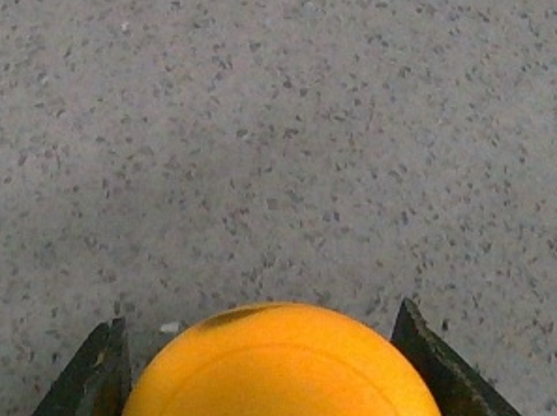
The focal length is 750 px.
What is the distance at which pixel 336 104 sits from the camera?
222mm

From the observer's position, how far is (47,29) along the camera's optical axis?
0.729ft

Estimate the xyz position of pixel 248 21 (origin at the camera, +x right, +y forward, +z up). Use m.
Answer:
(-0.010, 0.239, 0.060)

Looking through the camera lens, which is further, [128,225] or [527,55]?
[527,55]

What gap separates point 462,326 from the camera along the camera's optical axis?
202mm

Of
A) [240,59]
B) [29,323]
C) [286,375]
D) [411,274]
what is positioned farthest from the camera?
[240,59]

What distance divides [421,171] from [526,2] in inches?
3.09

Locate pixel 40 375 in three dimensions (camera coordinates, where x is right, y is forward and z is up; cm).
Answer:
(-5.9, 18.0, -4.1)

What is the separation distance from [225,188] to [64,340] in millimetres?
61

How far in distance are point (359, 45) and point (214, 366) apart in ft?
0.549

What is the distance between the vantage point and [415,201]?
0.214 meters

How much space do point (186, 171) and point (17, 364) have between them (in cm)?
7.0

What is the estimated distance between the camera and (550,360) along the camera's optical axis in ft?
0.666

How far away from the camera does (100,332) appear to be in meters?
0.091

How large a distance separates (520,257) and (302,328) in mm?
143

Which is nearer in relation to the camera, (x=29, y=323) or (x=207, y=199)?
(x=29, y=323)

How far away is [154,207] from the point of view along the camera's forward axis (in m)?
0.206

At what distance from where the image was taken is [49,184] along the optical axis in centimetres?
20.1

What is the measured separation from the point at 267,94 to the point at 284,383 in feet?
0.514

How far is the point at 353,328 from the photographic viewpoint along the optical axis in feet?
0.285

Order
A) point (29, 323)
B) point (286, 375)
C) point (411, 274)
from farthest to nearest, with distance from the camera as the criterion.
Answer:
point (411, 274)
point (29, 323)
point (286, 375)

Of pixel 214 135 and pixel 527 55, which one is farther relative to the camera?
pixel 527 55

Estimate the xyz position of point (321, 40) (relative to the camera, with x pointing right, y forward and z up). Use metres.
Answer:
(0.013, 0.240, 0.053)
